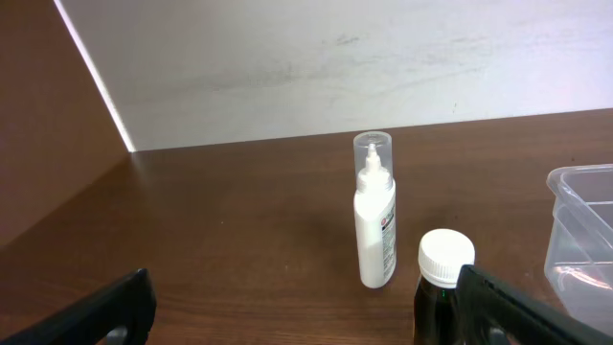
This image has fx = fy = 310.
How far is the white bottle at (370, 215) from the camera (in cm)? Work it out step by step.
Real size ~ 3.4 cm
Edges: (355, 215), (395, 215)
Apparent size = 395 - 355 = 40 px
Depth = focal length * real size / apparent size = 310 * 3.4 / 40 = 26.4 cm
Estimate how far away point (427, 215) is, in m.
0.38
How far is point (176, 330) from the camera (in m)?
0.29
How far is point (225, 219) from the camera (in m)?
0.44
